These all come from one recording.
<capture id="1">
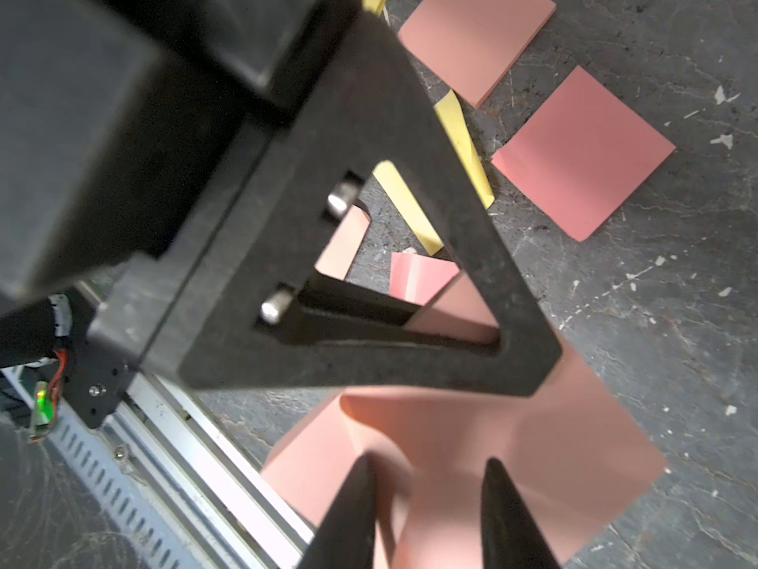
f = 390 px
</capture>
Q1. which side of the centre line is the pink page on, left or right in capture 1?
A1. Right

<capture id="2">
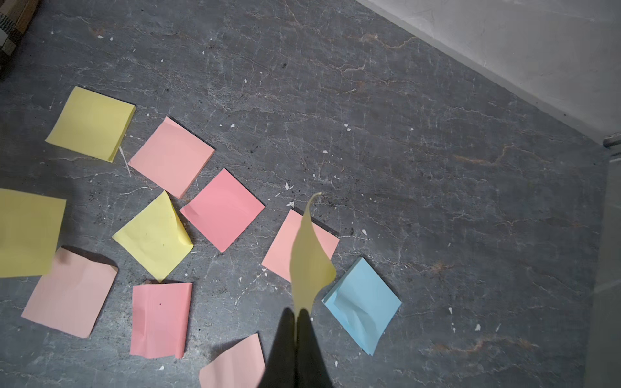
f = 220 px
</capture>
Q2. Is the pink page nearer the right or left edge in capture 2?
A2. Left

